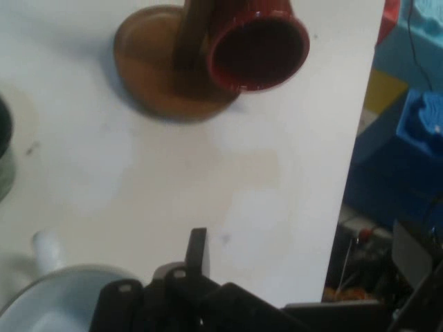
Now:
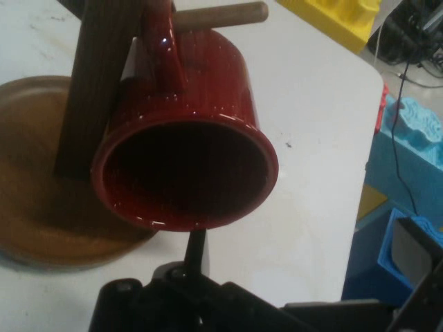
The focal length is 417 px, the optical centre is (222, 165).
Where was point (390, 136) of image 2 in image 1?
[406, 27]
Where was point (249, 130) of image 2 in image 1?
[292, 19]
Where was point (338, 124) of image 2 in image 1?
[353, 16]
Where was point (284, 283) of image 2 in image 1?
[318, 126]
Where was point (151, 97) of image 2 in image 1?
[235, 7]
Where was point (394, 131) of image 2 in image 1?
[410, 21]
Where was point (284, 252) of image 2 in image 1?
[317, 108]
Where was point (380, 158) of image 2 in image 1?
[398, 49]
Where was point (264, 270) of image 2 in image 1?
[304, 119]
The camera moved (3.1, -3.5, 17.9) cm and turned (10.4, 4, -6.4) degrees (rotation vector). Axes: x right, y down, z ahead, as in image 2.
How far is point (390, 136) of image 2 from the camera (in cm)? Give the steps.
Same point in image 1: (406, 27)
Lens distortion: small
With the camera's turn undone = (406, 27) rotated by (-10.4, -4, 6.4) degrees = (375, 128)
Parallax in x = 375 - 390 = -15 px
Pixels from centre = 375 - 222 = 153 px
Depth = (focal length * move right - pixels from centre * move ahead) / parallax = (417 * 3.1 - 153 * 17.9) / (-15) = (1292.7 - 2738.7) / (-15) = -1446 / (-15) = 96.4 cm
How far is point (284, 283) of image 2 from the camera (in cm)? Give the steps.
Same point in image 1: (318, 126)
Lens distortion: small
With the camera's turn undone = (318, 126) rotated by (-10.4, -4, 6.4) degrees = (287, 211)
Parallax in y = 211 - 283 = -72 px
Pixels from centre = 211 - 165 = 46 px
Depth = (focal length * move down - pixels from centre * move ahead) / parallax = (417 * (-3.5) - 46 * 17.9) / (-72) = (-1459.5 - 823.4) / (-72) = -2282.9 / (-72) = 31.7 cm
